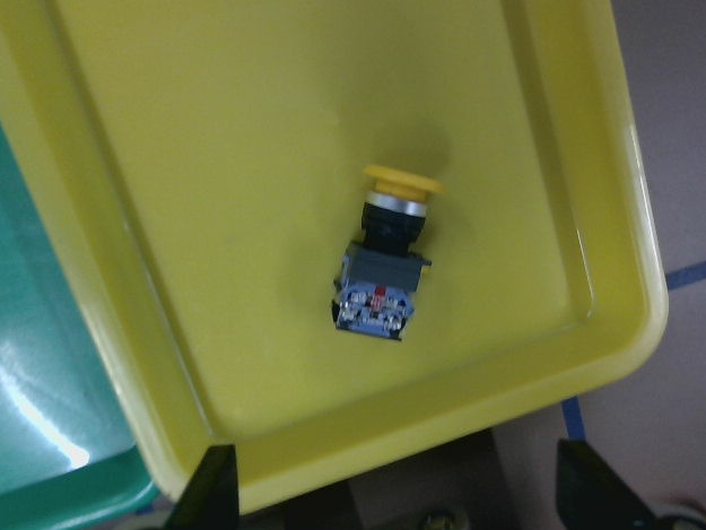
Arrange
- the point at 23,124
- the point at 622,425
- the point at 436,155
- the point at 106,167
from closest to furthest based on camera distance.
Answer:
the point at 23,124
the point at 106,167
the point at 436,155
the point at 622,425

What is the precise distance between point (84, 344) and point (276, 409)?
9.8 centimetres

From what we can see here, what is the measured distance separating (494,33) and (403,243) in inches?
4.51

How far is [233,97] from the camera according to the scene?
0.24 m

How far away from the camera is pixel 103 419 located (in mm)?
258

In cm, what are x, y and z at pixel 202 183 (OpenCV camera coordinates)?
(-7.1, -3.8, 24.9)

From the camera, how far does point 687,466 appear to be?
0.31m

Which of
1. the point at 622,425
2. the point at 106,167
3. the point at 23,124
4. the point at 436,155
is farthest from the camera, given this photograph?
the point at 622,425

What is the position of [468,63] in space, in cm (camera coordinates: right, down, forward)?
(5.6, -9.8, 25.7)

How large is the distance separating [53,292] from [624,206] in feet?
0.89

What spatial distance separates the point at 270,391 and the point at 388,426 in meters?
0.06

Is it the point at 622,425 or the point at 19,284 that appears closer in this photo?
the point at 19,284

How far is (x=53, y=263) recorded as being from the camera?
0.24 metres

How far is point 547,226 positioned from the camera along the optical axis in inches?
10.78

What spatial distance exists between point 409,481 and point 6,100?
0.26m

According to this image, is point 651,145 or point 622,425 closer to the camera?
point 651,145

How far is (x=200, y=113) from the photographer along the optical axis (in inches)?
9.61

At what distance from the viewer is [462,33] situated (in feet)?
0.83

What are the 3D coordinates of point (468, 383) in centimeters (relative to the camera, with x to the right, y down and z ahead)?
(5.8, 6.0, 26.6)

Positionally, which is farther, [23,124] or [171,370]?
[171,370]

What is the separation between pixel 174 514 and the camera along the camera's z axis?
0.11 meters

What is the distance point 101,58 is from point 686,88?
0.29 m

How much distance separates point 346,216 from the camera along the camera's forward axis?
260 millimetres
